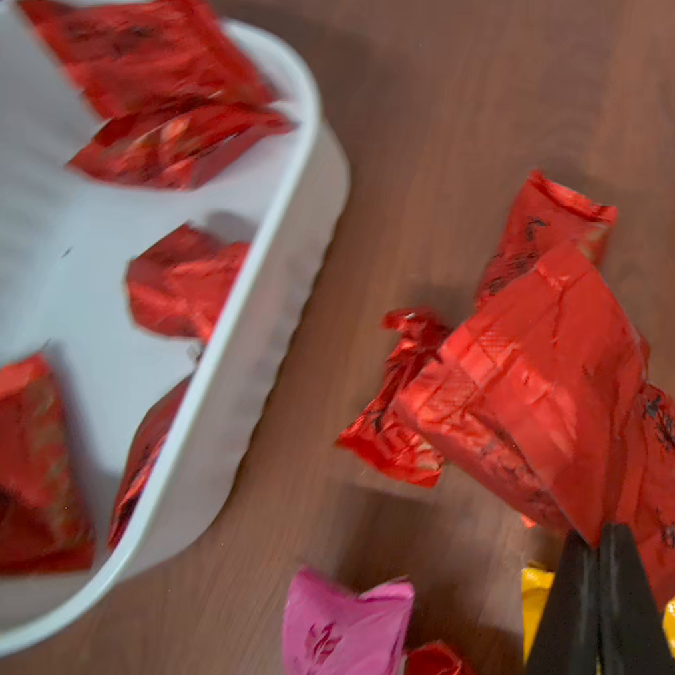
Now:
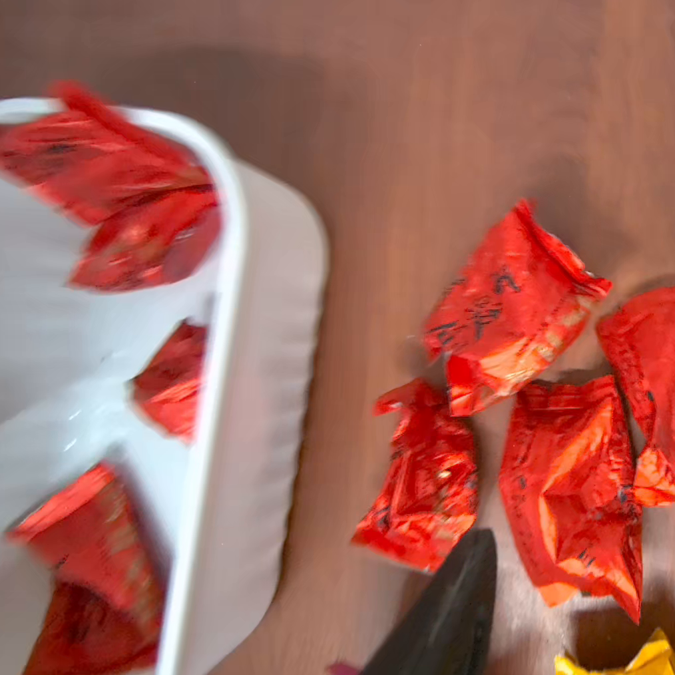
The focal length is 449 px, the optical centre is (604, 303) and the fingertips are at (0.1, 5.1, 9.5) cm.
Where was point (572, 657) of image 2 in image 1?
[540, 567]
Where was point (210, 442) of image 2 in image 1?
[237, 310]
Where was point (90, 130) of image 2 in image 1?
[171, 25]
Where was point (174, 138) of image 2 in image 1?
[250, 54]
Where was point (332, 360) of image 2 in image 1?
[331, 286]
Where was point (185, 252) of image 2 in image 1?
[211, 160]
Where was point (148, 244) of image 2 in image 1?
[181, 141]
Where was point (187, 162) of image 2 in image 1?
[251, 78]
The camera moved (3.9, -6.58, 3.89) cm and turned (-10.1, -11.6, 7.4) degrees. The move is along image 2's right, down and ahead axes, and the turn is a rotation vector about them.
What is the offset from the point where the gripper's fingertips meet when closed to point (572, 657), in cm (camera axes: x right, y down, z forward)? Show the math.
Same point in image 1: (540, 567)
Lens distortion: small
Without the rotation = (540, 567) rotated by (10.1, 11.6, -7.4) degrees = (660, 469)
Shift in y = 469 − 657 = -188 px
Pixels from centre = 469 − 303 = 166 px
Depth = (focal length × move down − pixels from centre × move ahead) / shift = (449 × (-6.58) − 166 × 3.89) / (-188) = (-2954.42 − 645.74) / (-188) = -3600.16 / (-188) = 19.1 cm
Right of the camera ≈ -1.3 cm
Down from the camera ≈ 14.1 cm
Offset = (right, down, depth) − fingertips = (-1.3, 14.1, 19.1) − (0.1, 5.1, 9.5) = (-1.4, 9.0, 9.6) cm
Would the fingertips close on that exact spot? no
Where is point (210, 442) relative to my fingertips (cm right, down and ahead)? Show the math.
Same point in image 1: (237, 310)
Lens distortion: small
Without the rotation = (237, 310) rotated by (10.1, 11.6, -7.4) degrees = (366, 271)
Shift in y = 271 − 442 = -171 px
Pixels from centre = 271 − 303 = -32 px
Depth = (focal length × move down − pixels from centre × move ahead) / shift = (449 × (-6.58) − (-32) × 3.89) / (-171) = (-2954.42 − (-124.48)) / (-171) = -2829.94 / (-171) = 16.5 cm
Right of the camera ≈ -14.5 cm
Down from the camera ≈ 4.8 cm
Offset = (right, down, depth) − fingertips = (-14.5, 4.8, 16.5) − (0.1, 5.1, 9.5) = (-14.6, -0.3, 7.0) cm
Would the fingertips close on that exact spot? no
